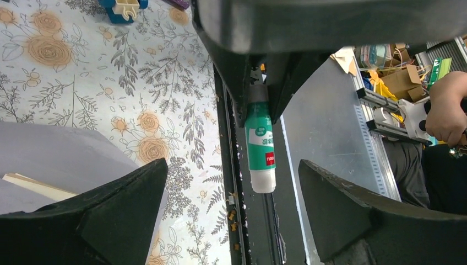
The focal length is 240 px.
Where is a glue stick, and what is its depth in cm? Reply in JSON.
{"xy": [258, 125], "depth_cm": 16.7}
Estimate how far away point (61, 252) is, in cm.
6.1
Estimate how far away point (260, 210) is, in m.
0.388
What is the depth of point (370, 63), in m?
2.426
